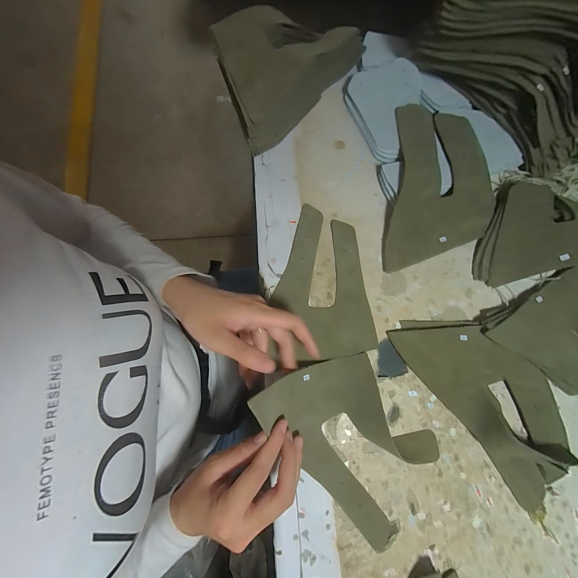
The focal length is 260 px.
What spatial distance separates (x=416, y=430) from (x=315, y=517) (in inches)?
5.38

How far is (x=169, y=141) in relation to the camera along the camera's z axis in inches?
51.06

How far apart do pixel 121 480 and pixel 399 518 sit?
0.876 ft

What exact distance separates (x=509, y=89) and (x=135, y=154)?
58.54 inches

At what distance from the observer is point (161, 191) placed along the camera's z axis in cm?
120.9

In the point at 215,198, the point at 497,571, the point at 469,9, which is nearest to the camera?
the point at 469,9

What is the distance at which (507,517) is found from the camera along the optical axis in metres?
0.271

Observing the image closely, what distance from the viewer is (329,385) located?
0.281m

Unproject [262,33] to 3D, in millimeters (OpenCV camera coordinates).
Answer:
(-32, -310, 316)

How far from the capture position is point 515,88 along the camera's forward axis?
0.297 m

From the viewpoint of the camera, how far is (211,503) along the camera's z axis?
0.669 feet

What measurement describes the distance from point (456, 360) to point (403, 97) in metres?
0.335

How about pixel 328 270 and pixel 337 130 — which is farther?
pixel 337 130

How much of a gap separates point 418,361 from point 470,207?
7.90 inches

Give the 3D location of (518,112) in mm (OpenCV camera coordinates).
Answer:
(276, -213, 314)

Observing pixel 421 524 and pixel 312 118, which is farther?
pixel 312 118

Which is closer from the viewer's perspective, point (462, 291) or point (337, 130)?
point (462, 291)

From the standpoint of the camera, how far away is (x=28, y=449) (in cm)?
13.4

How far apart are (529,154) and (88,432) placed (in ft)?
1.690

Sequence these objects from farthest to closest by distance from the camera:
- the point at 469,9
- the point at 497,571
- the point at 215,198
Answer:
1. the point at 215,198
2. the point at 497,571
3. the point at 469,9

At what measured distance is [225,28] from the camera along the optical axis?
32.0cm

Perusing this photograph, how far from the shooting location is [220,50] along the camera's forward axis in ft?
1.042

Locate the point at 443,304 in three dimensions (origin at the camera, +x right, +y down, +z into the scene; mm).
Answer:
(184, 18, 310)
